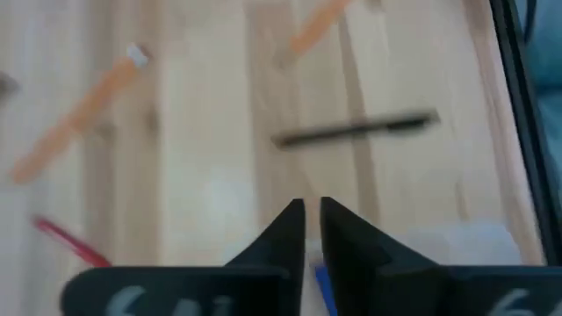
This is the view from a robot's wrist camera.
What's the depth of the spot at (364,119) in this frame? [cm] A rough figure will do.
24 centimeters
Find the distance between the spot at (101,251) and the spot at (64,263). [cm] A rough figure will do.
4 centimeters
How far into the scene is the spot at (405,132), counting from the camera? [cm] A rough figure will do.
24 centimeters
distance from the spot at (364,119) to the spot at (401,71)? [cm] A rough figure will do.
5 centimeters
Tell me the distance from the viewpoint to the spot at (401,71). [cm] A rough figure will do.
25 centimeters
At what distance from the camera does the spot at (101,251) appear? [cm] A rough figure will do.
25 centimeters
